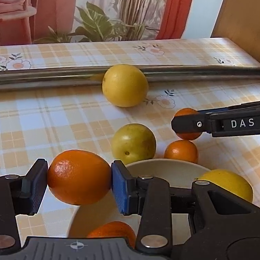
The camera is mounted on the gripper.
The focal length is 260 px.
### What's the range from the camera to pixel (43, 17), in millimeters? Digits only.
655

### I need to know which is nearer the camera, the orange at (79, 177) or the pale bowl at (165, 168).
orange

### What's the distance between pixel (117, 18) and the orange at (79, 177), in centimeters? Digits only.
70.1

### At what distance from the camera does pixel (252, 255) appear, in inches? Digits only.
2.3

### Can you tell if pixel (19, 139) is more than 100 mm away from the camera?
yep

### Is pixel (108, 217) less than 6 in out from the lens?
nope

